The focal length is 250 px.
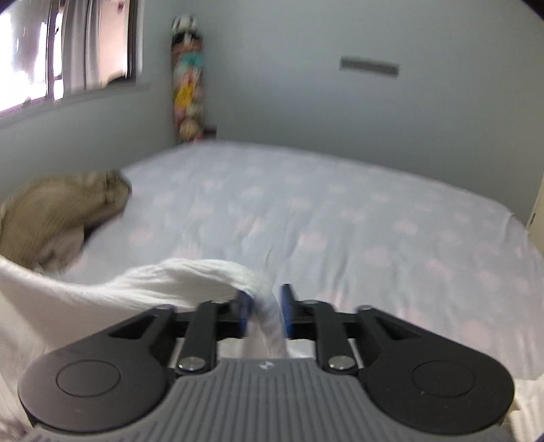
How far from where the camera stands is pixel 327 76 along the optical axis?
1514 mm

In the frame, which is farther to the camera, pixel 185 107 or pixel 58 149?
pixel 185 107

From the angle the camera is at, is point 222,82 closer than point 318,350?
No

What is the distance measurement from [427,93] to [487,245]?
4.280 ft

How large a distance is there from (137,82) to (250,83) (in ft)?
2.889

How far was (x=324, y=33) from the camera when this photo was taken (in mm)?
1361

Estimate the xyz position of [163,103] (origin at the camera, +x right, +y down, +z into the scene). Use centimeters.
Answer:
(-89.3, -104.4, 179.7)

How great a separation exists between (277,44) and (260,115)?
591 mm

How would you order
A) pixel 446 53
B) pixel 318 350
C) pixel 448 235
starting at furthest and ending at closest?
pixel 446 53 → pixel 448 235 → pixel 318 350

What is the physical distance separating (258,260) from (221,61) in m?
1.905

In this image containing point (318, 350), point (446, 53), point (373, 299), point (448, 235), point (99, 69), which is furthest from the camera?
point (99, 69)

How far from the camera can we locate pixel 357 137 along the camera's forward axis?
1.628m

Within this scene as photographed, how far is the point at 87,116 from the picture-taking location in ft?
3.996

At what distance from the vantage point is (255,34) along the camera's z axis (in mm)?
1514

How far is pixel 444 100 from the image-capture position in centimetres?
126.6

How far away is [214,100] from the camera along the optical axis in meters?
1.906

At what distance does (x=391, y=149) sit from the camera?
1.567m

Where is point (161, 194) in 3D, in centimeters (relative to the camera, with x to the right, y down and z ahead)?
(-34.0, -10.7, 73.5)

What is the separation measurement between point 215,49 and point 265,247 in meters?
1.945

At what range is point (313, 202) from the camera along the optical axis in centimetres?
70.7

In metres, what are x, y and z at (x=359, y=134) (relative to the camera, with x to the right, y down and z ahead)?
(0.617, -0.658, 1.616)

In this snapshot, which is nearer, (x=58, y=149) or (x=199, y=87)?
(x=58, y=149)

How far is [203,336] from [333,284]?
387mm
